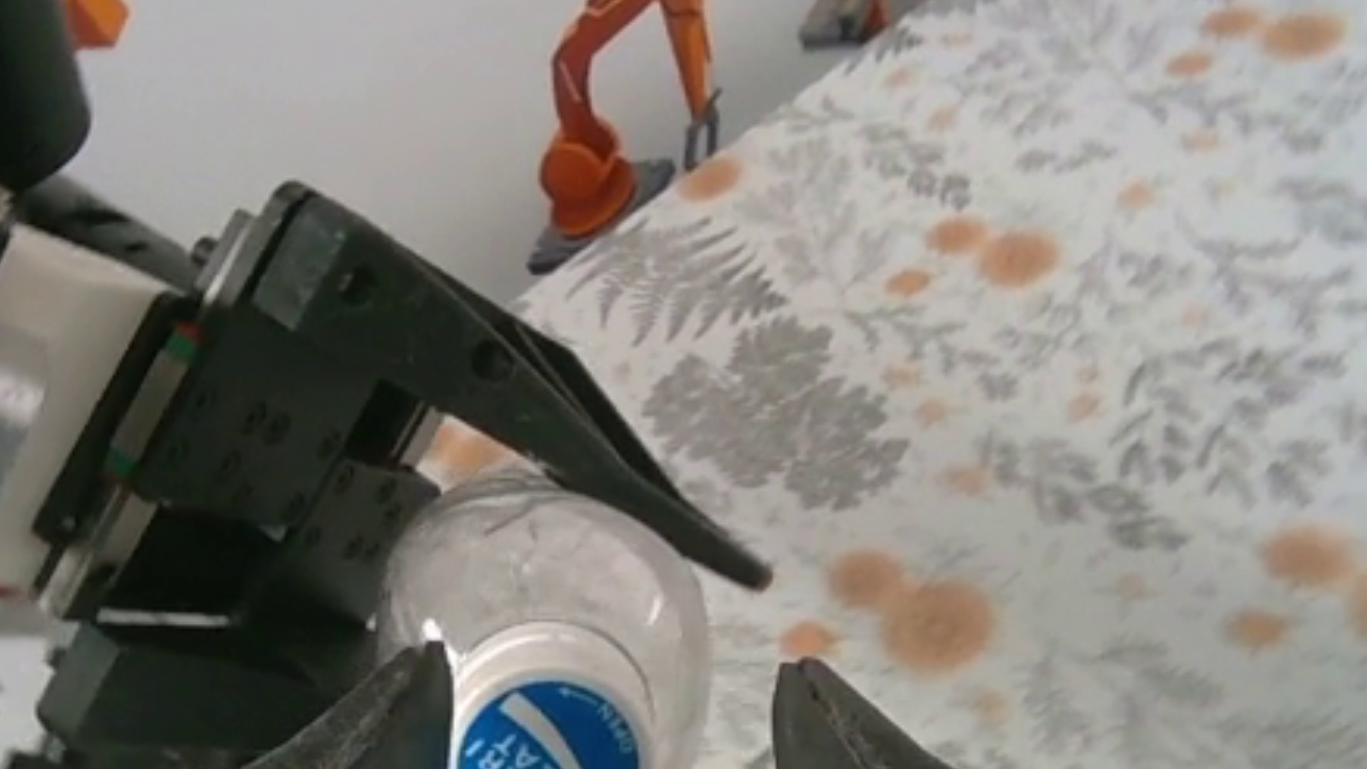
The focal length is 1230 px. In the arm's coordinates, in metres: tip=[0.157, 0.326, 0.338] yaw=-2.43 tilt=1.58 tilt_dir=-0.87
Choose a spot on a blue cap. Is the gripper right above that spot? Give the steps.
Blue cap: at (545, 748)
Spot straight below the gripper: (655, 742)
Error right in the image ≈ -0.015 m
Error up in the image ≈ 0.000 m
Image right, in the arm's axes = (cos(yaw), sin(yaw)) = (cos(-2.43), sin(-2.43)) = (-0.757, -0.653)
Image up, in the arm's axes = (-sin(yaw), cos(yaw)) = (0.653, -0.757)
Move = error right · image right + error up · image up = -0.015 · (-0.757, -0.653) + 0.000 · (0.653, -0.757) = (0.011, 0.010) m
Target = tip + move = (0.157, 0.326) + (0.011, 0.010) = (0.168, 0.336) m
Length of the move = √(0.011² + 0.010²) = 0.015 m
Lined up (within 0.02 m)? 0.015 < 0.02, so yes
